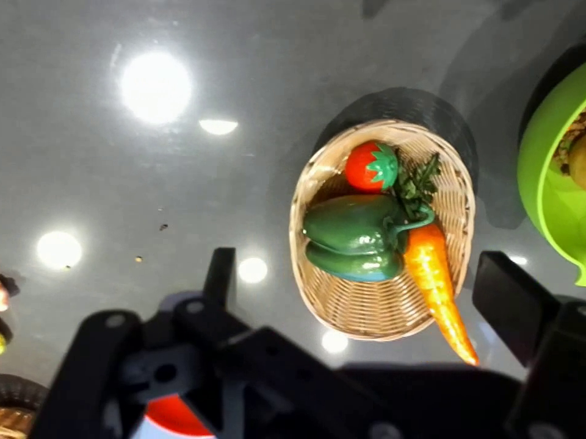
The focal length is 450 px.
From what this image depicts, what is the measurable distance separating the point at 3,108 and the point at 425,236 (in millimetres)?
388

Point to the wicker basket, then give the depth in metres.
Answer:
[333,313], 0.449 metres

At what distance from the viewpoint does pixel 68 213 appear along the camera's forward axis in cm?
43.4

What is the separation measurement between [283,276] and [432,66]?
0.25 m

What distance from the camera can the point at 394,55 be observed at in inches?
14.98

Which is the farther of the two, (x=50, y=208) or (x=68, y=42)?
(x=50, y=208)

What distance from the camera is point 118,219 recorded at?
44.0 centimetres

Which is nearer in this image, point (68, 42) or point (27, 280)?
point (68, 42)

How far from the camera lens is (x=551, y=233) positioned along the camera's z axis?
1.265 ft

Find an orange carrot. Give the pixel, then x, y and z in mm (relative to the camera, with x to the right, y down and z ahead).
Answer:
(434, 287), at (128, 62, 411)

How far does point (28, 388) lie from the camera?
0.55 meters

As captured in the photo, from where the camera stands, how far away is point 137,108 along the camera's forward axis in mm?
390

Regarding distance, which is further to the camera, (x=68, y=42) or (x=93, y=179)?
(x=93, y=179)

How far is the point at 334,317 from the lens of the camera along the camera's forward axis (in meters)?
0.45

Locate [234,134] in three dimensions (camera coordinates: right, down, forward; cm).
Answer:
(-5.4, -7.7, 40.5)

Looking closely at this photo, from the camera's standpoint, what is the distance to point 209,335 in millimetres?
103

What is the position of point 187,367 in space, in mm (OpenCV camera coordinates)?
(-27, 37, 112)

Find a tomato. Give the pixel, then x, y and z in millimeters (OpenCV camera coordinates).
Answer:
(364, 165), at (59, -45, 375)

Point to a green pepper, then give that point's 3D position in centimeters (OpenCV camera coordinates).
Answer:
(351,235), at (4.7, 1.3, 36.3)

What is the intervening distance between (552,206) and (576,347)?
378 millimetres

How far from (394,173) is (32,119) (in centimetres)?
31.9
